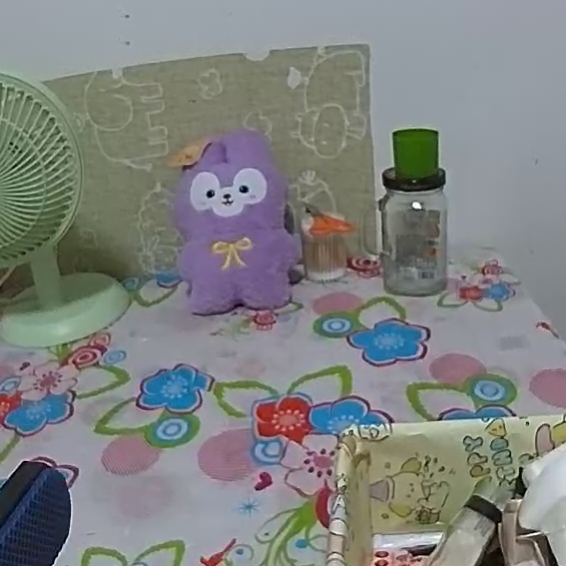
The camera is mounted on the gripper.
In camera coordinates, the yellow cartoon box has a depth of 35.5 cm.
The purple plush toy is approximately 12.4 cm in width.
